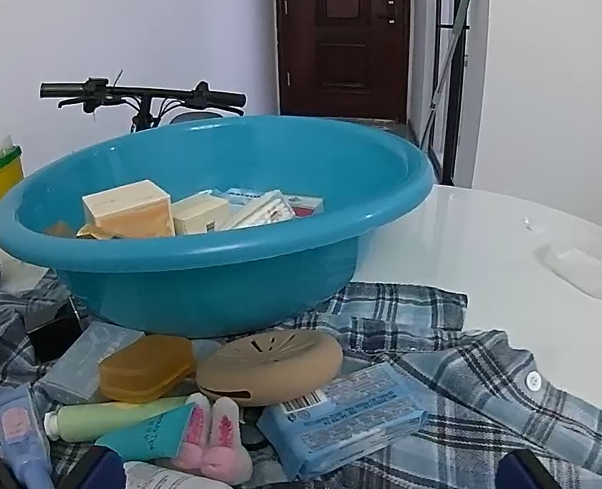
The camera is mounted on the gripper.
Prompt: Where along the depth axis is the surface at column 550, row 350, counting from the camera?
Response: approx. 28 cm

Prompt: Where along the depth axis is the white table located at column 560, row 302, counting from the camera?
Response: approx. 33 cm

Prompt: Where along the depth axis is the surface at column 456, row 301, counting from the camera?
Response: approx. 32 cm

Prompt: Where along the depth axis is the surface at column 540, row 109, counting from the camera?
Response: approx. 137 cm

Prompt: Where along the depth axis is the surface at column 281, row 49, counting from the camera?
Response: approx. 394 cm

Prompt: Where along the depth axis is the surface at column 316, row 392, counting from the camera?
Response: approx. 22 cm

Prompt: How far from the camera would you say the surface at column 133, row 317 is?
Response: approx. 26 cm

